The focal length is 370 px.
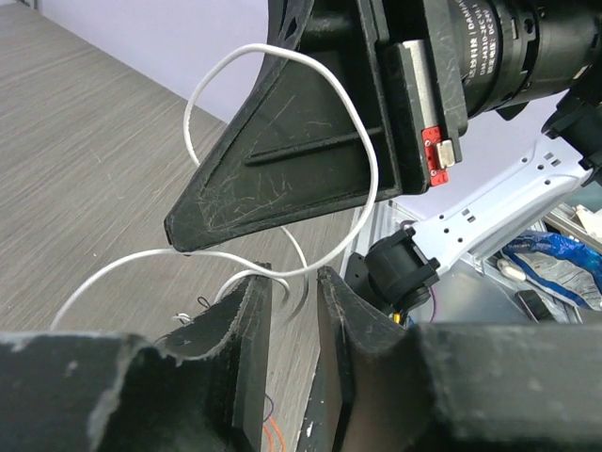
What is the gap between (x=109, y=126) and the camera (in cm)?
55.0

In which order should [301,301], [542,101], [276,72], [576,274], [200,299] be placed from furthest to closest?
1. [576,274]
2. [542,101]
3. [301,301]
4. [200,299]
5. [276,72]

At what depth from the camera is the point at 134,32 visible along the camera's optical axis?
0.67 m

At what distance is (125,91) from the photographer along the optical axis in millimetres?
621

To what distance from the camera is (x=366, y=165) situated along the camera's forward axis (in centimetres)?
13.6

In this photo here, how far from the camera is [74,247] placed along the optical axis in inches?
16.04

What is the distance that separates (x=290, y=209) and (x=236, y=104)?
0.63 m

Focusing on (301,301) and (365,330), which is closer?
(365,330)

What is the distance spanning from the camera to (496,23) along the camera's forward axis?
0.461 ft

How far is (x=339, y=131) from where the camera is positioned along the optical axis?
133mm

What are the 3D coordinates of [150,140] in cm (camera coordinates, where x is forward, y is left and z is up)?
(57.2, 23.5, 13.6)

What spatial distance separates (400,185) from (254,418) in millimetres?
88

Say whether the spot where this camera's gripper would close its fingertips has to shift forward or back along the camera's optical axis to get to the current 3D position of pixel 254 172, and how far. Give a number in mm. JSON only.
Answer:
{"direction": "back", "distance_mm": 24}

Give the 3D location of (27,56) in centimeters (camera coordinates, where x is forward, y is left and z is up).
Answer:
(56.8, 42.7, 26.7)

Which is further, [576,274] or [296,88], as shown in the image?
[576,274]

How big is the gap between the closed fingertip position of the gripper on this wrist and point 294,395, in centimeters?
31.5

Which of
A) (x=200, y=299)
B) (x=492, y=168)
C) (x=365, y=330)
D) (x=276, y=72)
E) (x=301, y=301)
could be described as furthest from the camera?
(x=492, y=168)

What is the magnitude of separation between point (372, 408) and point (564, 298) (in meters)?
0.97

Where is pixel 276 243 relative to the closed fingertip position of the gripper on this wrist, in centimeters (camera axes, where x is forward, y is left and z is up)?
(40.4, 3.5, -0.5)

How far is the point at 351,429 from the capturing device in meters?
0.07

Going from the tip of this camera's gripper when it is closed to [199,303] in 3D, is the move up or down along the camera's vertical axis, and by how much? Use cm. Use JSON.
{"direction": "down", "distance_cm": 7.1}

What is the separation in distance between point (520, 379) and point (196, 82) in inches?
29.91

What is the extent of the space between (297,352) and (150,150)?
367 millimetres

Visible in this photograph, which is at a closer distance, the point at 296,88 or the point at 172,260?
the point at 296,88

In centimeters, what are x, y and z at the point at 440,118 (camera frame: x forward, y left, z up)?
(12.4, -4.7, 3.7)

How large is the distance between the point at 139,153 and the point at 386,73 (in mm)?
501

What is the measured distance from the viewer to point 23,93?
0.52 m
